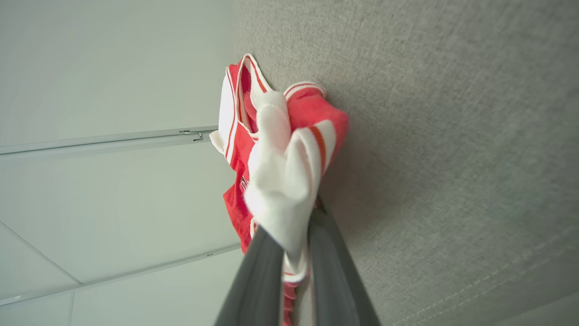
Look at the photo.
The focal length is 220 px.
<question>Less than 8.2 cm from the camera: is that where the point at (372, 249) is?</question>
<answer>nope</answer>
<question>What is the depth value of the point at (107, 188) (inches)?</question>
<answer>28.5 in</answer>
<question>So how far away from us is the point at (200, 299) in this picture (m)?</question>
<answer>1.074 m</answer>
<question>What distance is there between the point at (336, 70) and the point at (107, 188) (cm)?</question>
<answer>88.3 cm</answer>
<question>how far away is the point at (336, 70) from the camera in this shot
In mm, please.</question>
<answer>125 mm</answer>
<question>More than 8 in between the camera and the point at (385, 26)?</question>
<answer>nope</answer>
